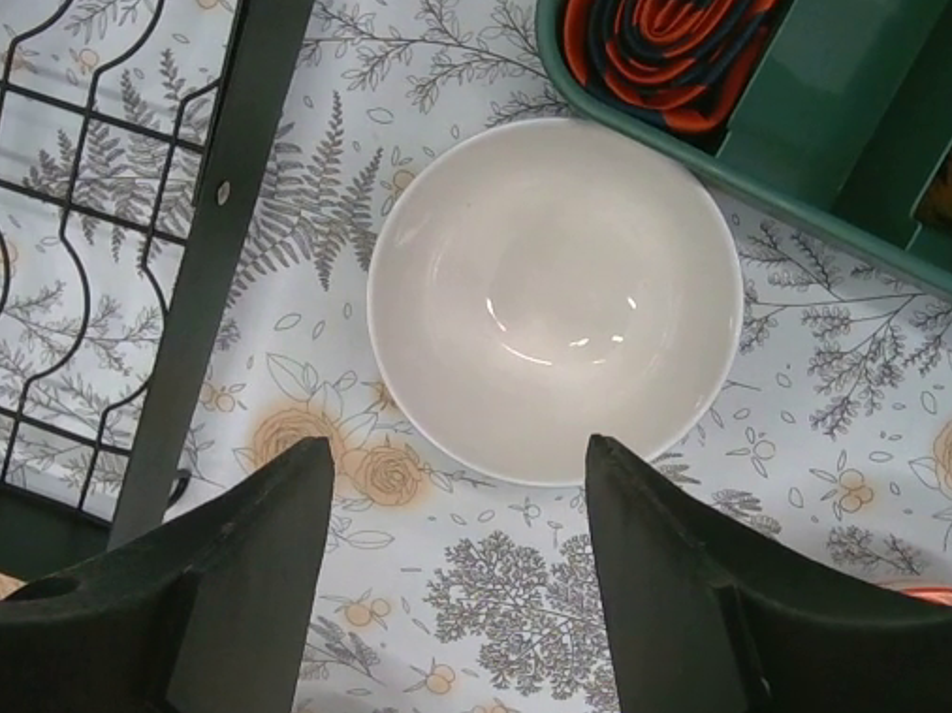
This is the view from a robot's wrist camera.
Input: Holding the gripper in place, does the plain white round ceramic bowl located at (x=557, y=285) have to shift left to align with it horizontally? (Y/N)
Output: Y
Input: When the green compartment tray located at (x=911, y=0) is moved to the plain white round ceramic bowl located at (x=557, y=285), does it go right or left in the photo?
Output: left
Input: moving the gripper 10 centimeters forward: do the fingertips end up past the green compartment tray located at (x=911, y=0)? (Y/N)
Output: N
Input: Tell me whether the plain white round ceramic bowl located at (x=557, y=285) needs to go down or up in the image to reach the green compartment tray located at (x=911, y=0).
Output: up
